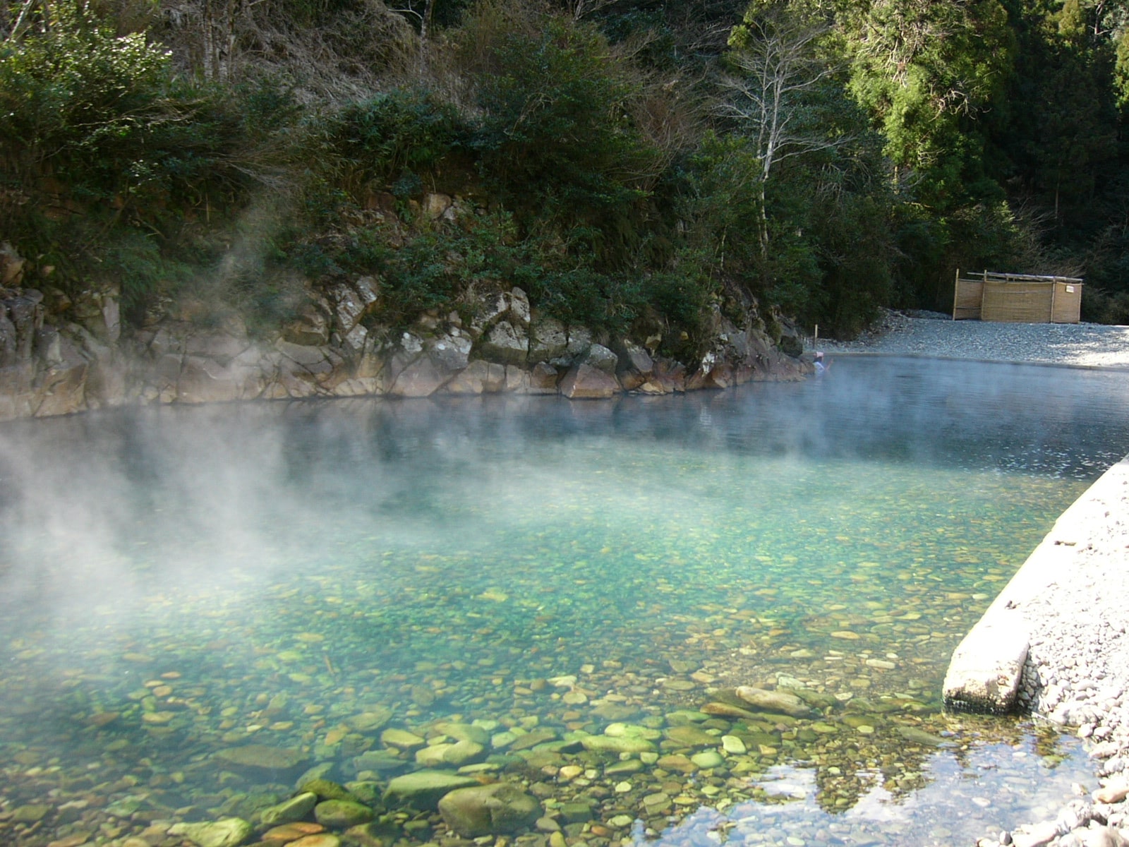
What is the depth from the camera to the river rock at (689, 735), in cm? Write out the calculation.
Edge pixels: (662, 742), (718, 740)
Physical size across the line of sight ≈ 19.4 cm
Apparent size = sqrt((718 - 662)^2 + (742 - 740)^2) = 56 px
Focal length ≈ 890 px
Depth = focal length * physical size / apparent size = 890 * 19.4 / 56 = 308.3 cm
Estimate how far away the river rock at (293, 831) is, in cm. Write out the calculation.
Edge pixels: (262, 841), (319, 823)
Physical size across the line of sight ≈ 16.4 cm
Apparent size = sqrt((319 - 262)^2 + (841 - 823)^2) = 60 px
Depth = focal length * physical size / apparent size = 890 * 16.4 / 60 = 243.3 cm
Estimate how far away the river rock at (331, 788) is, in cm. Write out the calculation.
Edge pixels: (303, 784), (355, 799)
Physical size across the line of sight ≈ 16.3 cm
Apparent size = sqrt((355 - 303)^2 + (799 - 784)^2) = 54 px
Depth = focal length * physical size / apparent size = 890 * 16.3 / 54 = 268.6 cm
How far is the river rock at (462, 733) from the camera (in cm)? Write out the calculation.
Edge pixels: (436, 729), (489, 736)
Physical size across the line of sight ≈ 18.6 cm
Apparent size = sqrt((489 - 436)^2 + (736 - 729)^2) = 53 px
Depth = focal length * physical size / apparent size = 890 * 18.6 / 53 = 312.3 cm
